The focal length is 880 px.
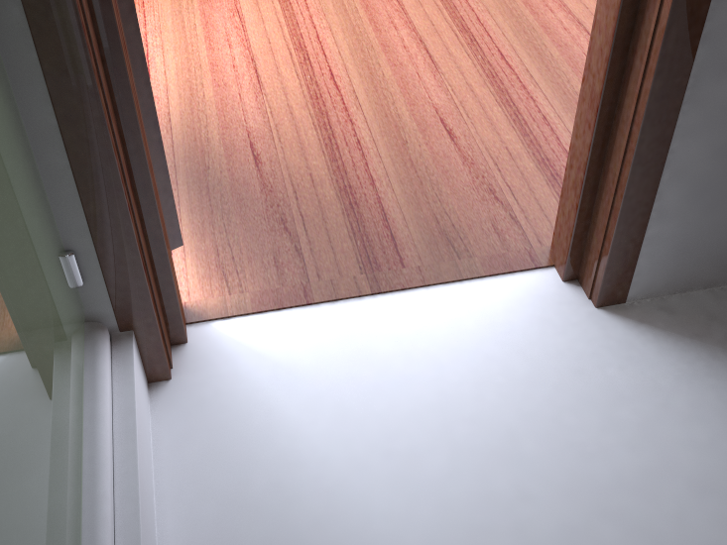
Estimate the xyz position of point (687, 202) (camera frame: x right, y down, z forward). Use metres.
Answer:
(0.53, -0.11, 1.44)

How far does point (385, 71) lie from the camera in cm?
215

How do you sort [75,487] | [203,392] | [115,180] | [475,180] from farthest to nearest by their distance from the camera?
[475,180], [203,392], [115,180], [75,487]

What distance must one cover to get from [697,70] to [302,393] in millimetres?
776

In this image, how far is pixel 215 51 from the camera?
7.32 feet

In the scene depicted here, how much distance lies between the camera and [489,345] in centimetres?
150

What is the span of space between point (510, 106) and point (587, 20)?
1.60ft

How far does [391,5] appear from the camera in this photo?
241 cm

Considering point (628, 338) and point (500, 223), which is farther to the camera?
point (500, 223)

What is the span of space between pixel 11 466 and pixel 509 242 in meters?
1.10

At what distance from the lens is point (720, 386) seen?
1.43 meters

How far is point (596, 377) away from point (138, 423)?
74 cm

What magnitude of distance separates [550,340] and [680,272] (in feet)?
0.88

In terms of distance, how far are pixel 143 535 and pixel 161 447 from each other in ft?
0.81

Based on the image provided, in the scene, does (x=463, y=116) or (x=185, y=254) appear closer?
(x=185, y=254)

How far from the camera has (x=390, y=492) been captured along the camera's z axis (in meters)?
1.29

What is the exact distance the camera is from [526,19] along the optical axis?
2.34m

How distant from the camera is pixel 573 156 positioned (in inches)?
58.4

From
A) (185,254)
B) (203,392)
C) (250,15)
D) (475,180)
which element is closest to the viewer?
(203,392)

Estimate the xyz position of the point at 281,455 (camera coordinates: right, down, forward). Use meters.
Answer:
(-0.13, 0.28, 1.34)

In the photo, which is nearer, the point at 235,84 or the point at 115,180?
the point at 115,180

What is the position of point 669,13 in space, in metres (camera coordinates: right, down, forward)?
(0.41, -0.35, 1.18)

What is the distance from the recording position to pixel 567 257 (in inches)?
62.0
